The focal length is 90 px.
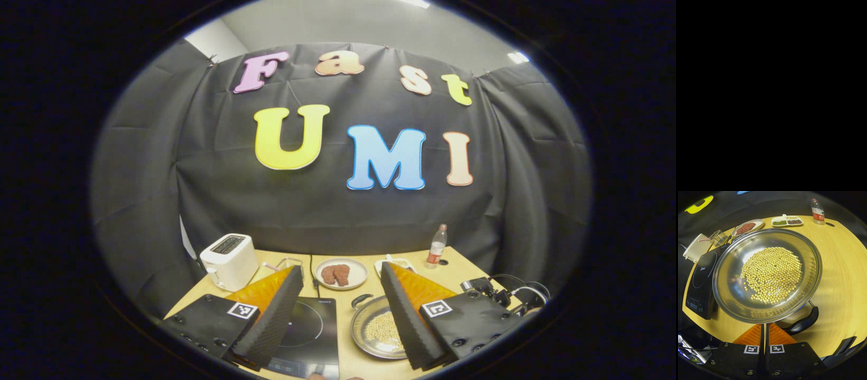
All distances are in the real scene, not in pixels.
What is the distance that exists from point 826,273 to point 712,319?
0.44m

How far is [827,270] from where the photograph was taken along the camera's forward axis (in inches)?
7.96

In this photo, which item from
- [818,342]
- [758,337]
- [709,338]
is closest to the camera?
[758,337]

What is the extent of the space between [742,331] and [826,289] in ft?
0.89

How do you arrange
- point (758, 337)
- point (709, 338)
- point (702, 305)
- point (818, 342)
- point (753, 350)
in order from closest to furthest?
1. point (753, 350)
2. point (758, 337)
3. point (818, 342)
4. point (702, 305)
5. point (709, 338)

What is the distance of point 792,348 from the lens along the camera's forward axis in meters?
0.06

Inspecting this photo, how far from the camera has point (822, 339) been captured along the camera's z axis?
0.469 ft

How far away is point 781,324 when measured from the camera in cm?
18.7

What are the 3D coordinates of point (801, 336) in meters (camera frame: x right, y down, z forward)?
(0.076, 0.140, 0.162)

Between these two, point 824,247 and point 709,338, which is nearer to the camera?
point 824,247

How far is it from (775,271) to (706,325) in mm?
382

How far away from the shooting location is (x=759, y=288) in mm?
206

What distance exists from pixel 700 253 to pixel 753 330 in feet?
2.05

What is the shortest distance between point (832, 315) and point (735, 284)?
27.4cm

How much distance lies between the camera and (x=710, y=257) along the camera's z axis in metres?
0.29

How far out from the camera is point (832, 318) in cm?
15.7

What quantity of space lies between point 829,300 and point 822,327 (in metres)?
0.08

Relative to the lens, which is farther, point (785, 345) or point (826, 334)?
point (826, 334)

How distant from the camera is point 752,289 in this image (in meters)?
0.21

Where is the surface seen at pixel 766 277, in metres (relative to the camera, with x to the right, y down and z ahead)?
(-0.016, -0.023, 0.210)

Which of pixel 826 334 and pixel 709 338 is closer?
pixel 826 334

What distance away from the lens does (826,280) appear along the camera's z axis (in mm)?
195

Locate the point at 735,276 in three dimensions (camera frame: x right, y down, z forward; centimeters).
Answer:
(-10.8, -3.0, 22.5)
